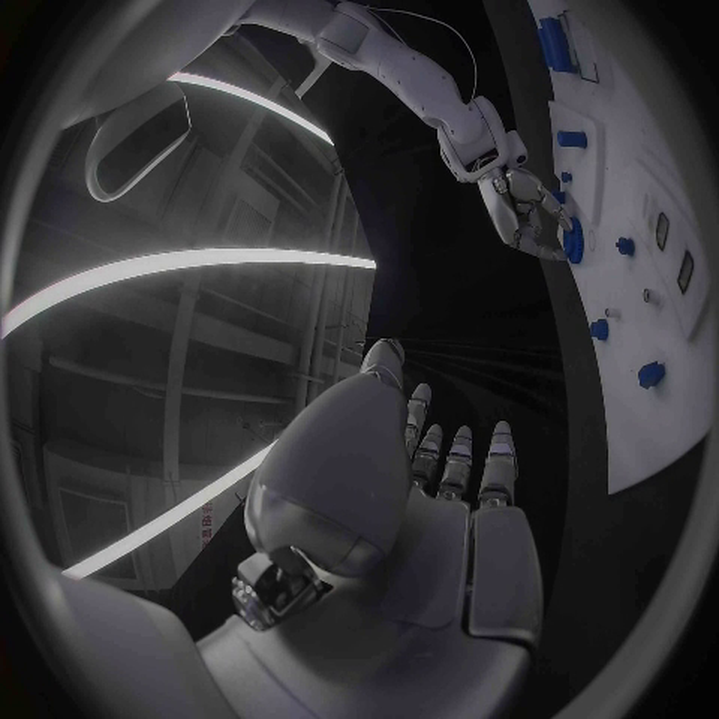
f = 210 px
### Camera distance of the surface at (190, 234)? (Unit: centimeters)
153.3 cm

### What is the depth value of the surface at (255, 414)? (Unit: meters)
2.281 m

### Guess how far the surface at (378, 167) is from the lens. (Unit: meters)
1.208 m

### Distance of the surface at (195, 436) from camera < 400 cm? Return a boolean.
true

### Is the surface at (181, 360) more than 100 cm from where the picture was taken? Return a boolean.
true

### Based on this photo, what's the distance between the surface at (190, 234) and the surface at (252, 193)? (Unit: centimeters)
91.5 cm

